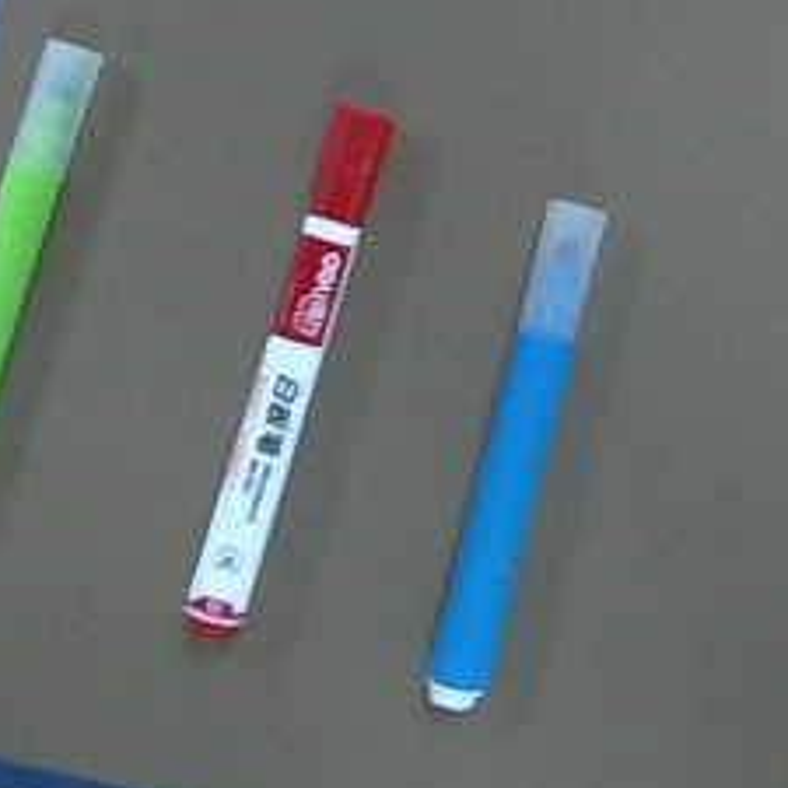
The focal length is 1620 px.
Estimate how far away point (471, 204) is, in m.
0.43
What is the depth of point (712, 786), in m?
0.41
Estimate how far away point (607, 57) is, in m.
0.43
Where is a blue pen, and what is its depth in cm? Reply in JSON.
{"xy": [513, 464], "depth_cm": 41.0}
